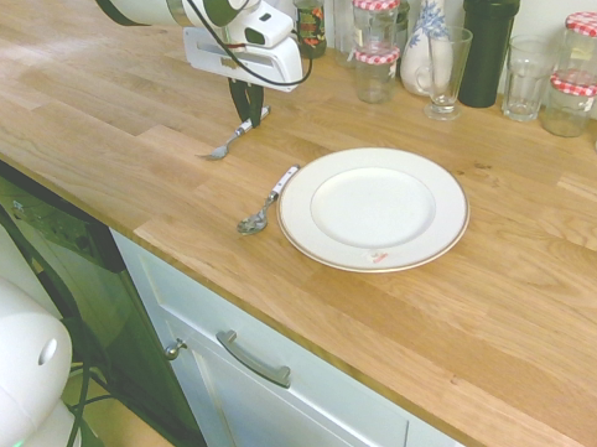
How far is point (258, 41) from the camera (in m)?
0.69
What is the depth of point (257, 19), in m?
0.69
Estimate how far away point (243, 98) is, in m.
0.81
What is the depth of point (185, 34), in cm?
76.0
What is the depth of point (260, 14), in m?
0.70
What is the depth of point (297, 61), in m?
0.73
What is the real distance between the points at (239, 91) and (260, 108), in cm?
4.7
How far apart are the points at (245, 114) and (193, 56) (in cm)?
12.1
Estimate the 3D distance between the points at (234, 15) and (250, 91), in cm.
19.3
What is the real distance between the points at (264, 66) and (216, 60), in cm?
9.2
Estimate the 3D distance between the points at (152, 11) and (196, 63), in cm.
20.8
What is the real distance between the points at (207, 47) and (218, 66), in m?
0.03
